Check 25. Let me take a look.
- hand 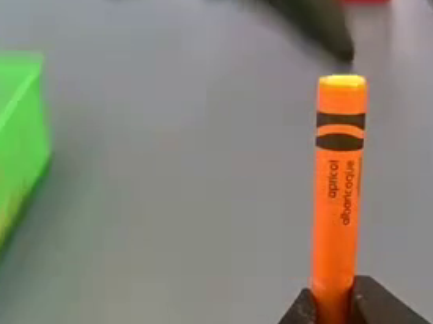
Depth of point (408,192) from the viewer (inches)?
About 10.5 inches.
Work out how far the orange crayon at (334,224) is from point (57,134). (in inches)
About 10.4 inches.
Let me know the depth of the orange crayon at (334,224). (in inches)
About 3.5 inches.
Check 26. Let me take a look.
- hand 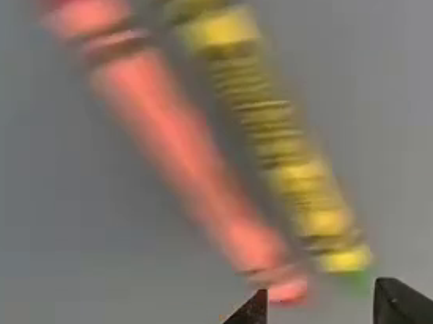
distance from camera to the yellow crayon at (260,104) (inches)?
About 4.3 inches.
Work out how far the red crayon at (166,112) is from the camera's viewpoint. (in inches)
About 4.2 inches.
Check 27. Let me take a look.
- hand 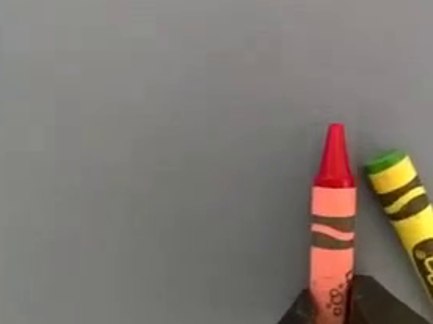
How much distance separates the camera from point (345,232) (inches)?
About 3.7 inches.
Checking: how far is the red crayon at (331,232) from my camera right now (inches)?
About 3.7 inches.
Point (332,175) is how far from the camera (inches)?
About 3.7 inches.
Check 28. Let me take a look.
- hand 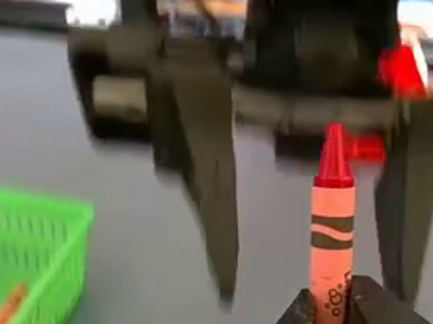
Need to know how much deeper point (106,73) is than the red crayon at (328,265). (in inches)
About 3.6 inches.
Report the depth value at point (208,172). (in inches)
About 6.5 inches.
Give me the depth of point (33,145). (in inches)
About 17.4 inches.
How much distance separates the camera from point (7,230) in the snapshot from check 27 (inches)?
About 3.9 inches.
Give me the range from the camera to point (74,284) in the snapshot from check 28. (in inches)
About 11.4 inches.
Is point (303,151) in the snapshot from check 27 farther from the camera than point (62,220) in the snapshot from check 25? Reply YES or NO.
NO.
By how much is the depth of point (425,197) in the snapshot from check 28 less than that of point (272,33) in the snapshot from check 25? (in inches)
8.2 inches.
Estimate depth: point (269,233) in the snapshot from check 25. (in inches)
About 10.1 inches.
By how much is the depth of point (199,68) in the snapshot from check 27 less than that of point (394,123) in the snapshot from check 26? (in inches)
0.9 inches.
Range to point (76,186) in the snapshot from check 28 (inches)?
About 15.6 inches.
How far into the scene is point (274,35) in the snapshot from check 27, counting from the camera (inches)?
About 3.8 inches.
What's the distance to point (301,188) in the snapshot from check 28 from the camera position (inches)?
About 15.6 inches.
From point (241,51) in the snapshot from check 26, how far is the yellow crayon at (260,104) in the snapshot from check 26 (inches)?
About 0.5 inches.
